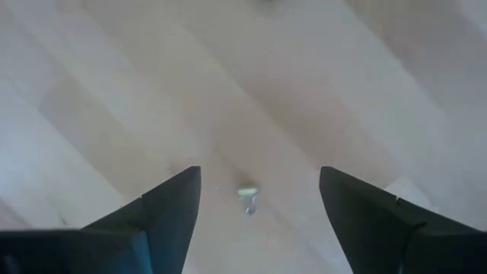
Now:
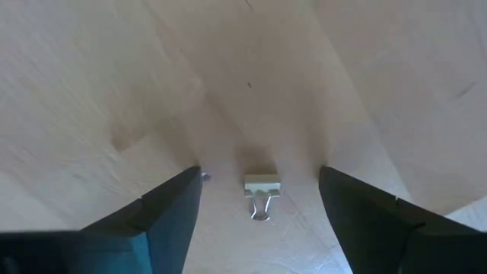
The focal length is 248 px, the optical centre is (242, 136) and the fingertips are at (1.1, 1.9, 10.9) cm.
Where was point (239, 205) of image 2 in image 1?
[237, 204]
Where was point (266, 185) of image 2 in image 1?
[249, 190]
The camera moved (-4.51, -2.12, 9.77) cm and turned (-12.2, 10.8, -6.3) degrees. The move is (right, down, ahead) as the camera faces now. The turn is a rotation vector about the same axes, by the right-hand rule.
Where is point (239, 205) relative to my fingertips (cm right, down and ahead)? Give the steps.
In image 1: (237, 204)
Lens distortion: small
Without the rotation = (237, 204) rotated by (12.2, -10.8, 6.3) degrees = (186, 147)
Parallax in y = 147 - 205 = -58 px
Pixels from centre = 147 - 136 = 11 px
Depth = (focal length · move down - pixels from centre · move ahead) / parallax = (248 · (-2.12) - 11 · 9.77) / (-58) = (-525.76 - 107.47) / (-58) = -633.23 / (-58) = 10.9 cm
Right of the camera = (x - centre x) · depth / focal length = (239 - 242) · 10.9 / 248 = -0.1 cm
Down from the camera = (y - centre y) · depth / focal length = (205 - 136) · 10.9 / 248 = 3.0 cm
Offset = (right, down, depth) - fingertips = (-0.1, 3.0, 10.9) - (1.1, 1.9, 10.9) = (-1.2, 1.1, 0.0) cm
Between the fingers? maybe
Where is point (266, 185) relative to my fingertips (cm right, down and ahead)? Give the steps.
In image 1: (249, 190)
Lens distortion: small
Without the rotation = (249, 190) rotated by (12.2, -10.8, 6.3) degrees = (199, 135)
Parallax in x = 199 - 266 = -67 px
Pixels from centre = 199 - 242 = -43 px
Depth = (focal length · move right - pixels from centre · move ahead) / parallax = (248 · (-4.51) - (-43) · 9.77) / (-67) = (-1118.48 - (-420.11)) / (-67) = -698.37 / (-67) = 10.4 cm
Right of the camera = (x - centre x) · depth / focal length = (266 - 242) · 10.4 / 248 = 1.0 cm
Down from the camera = (y - centre y) · depth / focal length = (185 - 136) · 10.4 / 248 = 2.1 cm
Offset = (right, down, depth) - fingertips = (1.0, 2.1, 10.4) - (1.1, 1.9, 10.9) = (-0.1, 0.2, -0.5) cm
Between the fingers? yes
